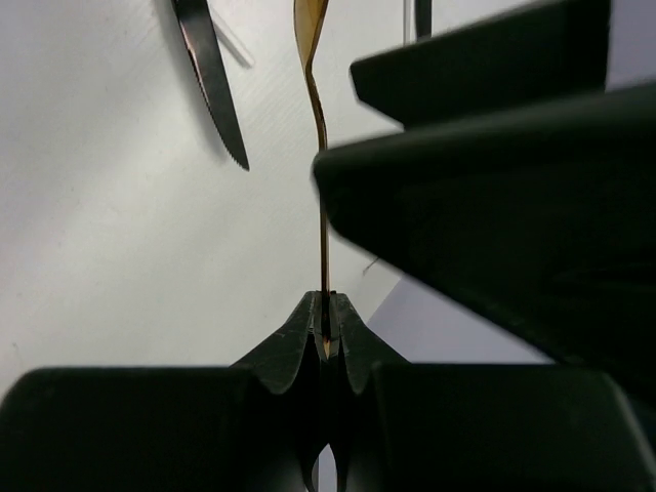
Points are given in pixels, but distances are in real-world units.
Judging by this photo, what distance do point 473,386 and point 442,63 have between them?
0.117 meters

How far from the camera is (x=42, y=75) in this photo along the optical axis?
189mm

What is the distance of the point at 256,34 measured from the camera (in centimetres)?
25.7

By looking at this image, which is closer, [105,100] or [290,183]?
[105,100]

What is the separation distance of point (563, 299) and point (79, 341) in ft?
0.976

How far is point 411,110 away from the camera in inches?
5.24

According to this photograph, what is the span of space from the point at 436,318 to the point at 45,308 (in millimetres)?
485

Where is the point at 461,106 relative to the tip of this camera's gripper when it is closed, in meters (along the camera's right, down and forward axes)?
(0.045, -0.066, -0.018)

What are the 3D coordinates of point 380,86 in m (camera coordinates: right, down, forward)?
(0.018, -0.051, 0.131)

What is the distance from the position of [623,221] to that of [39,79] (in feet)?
0.768

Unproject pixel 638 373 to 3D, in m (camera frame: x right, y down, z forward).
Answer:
(0.049, 0.020, 0.063)

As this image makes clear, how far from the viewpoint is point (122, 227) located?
25.4cm

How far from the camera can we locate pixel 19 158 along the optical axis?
0.198m

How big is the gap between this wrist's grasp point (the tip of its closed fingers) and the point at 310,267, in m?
0.275

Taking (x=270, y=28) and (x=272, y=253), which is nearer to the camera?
(x=270, y=28)

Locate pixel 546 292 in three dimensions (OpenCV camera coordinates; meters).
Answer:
(0.033, 0.007, 0.059)

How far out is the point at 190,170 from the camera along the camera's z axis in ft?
0.885

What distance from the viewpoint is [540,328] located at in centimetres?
6.2

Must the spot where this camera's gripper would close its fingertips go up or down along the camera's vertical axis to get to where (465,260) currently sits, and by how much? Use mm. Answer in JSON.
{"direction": "up", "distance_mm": 18}

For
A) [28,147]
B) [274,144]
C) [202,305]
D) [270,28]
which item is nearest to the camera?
[28,147]

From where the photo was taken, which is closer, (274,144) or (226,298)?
(274,144)

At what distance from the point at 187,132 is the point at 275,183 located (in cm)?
9.2

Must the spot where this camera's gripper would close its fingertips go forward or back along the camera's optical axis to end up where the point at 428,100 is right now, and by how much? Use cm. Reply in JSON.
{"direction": "back", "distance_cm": 1.8}

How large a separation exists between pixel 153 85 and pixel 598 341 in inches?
9.46

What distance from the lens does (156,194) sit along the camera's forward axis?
26.1cm

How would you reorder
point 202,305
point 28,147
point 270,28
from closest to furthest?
point 28,147 < point 270,28 < point 202,305

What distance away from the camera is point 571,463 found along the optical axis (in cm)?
2.9
